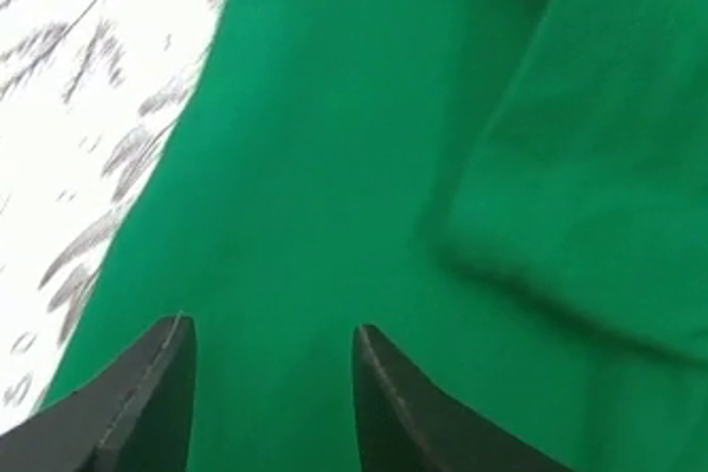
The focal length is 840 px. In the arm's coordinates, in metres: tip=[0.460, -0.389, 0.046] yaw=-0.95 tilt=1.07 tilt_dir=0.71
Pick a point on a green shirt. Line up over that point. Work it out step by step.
Green shirt: at (581, 100)
Going straight down, the gripper lands at: (284, 344)
Error right in the picture ≈ 0.058 m
Error up in the picture ≈ 0.045 m
Picture right, in the arm's axes = (cos(yaw), sin(yaw)) = (cos(-0.95), sin(-0.95)) = (0.582, -0.813)
Picture up, in the arm's axes = (-sin(yaw), cos(yaw)) = (0.813, 0.582)
Move = error right × picture right + error up × picture up = 0.058 × (0.582, -0.813) + 0.045 × (0.813, 0.582) = (0.070, -0.021) m
Goal = tip + move = (0.460, -0.389) + (0.070, -0.021) = (0.530, -0.410) m
Distance to move = √(0.070² + (-0.021)²) = 0.073 m
Lined up before the move (within 0.02 m)? 0.073 ≥ 0.02, so no
